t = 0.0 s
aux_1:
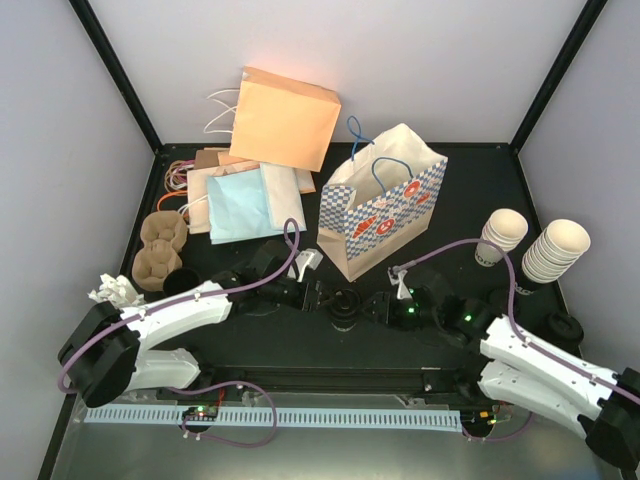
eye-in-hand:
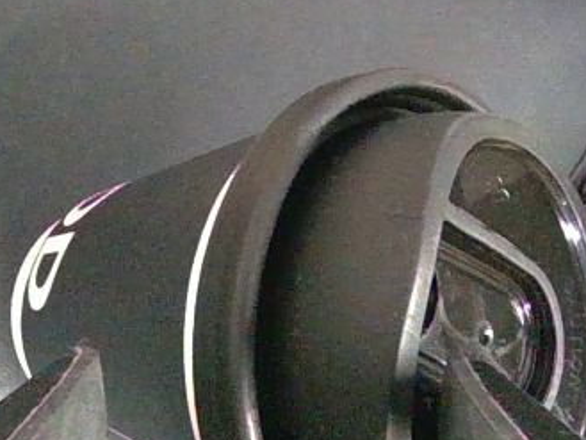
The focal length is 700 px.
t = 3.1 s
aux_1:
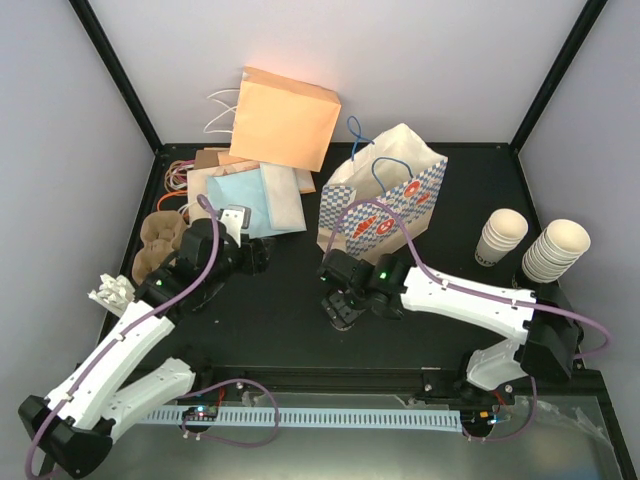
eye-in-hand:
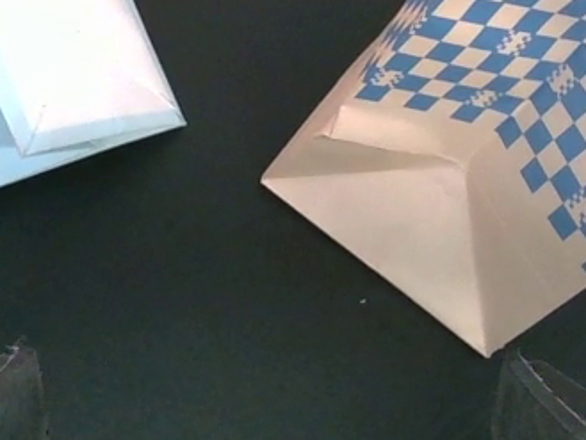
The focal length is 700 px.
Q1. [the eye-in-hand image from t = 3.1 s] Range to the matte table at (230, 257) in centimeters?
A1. 35.6 cm

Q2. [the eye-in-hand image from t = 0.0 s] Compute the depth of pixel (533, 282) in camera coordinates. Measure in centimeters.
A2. 11.6 cm

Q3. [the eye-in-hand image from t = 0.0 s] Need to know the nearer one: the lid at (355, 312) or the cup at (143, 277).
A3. the lid

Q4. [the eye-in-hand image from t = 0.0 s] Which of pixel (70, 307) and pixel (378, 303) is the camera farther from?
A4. pixel (70, 307)

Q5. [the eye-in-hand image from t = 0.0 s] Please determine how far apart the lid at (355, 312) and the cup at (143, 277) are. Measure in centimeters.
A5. 4.5 cm

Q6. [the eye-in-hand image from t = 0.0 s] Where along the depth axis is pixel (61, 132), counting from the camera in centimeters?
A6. 19.0 cm

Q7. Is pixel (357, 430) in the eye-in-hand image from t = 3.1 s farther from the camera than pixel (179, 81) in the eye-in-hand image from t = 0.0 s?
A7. yes

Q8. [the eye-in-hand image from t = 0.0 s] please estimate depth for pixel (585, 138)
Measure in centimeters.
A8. 41.7 cm

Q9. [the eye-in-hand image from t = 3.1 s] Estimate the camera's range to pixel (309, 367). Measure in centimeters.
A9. 34.6 cm

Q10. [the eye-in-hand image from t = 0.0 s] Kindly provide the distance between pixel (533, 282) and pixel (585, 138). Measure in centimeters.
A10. 33.4 cm

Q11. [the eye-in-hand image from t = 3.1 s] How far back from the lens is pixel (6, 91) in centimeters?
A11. 29.1 cm

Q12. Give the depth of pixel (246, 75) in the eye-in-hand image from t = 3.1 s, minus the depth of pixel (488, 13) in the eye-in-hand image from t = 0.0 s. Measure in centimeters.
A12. 5.3 cm

